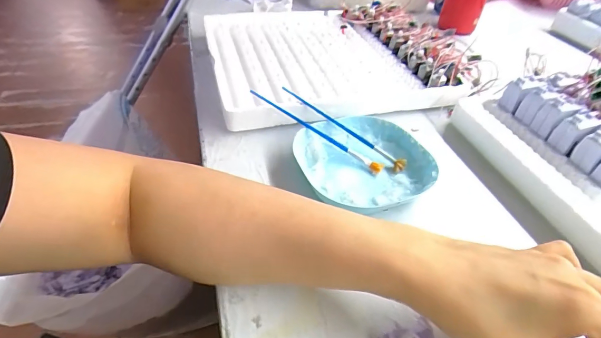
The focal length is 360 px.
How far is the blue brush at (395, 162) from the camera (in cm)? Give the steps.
Opposite edges: (284, 90), (406, 164)
True size across the line of sight ~ 15.8 cm
Size in the image = sqrt((406 - 284)**2 + (164 - 90)**2) = 143 px
Distance = focal length * true size / size in the image = 360 * 15.8 / 143 = 39.8 cm
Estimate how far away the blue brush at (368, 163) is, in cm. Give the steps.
Opposite edges: (250, 92), (383, 168)
True size across the line of sight ~ 16.6 cm
Size in the image = sqrt((383 - 250)**2 + (168 - 92)**2) = 153 px
Distance = focal length * true size / size in the image = 360 * 16.6 / 153 = 39.1 cm
